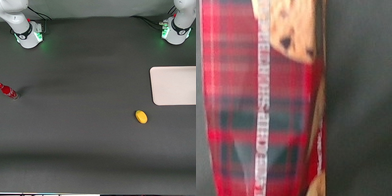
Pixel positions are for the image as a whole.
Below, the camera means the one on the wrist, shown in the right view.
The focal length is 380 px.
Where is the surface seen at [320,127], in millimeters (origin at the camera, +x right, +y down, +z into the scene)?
(13, 15, 199)

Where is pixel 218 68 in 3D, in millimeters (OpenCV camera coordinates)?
(-30, -12, 151)

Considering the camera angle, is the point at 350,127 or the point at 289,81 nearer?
the point at 289,81

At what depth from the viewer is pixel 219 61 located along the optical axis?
151 mm

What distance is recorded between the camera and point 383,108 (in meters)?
0.236

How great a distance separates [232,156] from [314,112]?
0.126ft

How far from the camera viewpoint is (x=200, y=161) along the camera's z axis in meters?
0.246

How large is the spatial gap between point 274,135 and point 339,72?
95mm

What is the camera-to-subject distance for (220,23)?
14.9 cm

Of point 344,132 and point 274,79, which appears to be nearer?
point 274,79

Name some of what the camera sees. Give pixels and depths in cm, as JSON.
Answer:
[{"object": "box", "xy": [264, 143], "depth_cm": 15.1}]

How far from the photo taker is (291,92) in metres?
0.149

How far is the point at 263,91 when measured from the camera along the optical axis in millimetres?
148

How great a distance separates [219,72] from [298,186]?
2.31 inches

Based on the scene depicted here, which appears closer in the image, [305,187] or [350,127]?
[305,187]

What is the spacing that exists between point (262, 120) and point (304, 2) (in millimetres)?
48

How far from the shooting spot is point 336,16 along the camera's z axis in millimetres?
229

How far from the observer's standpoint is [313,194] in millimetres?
187
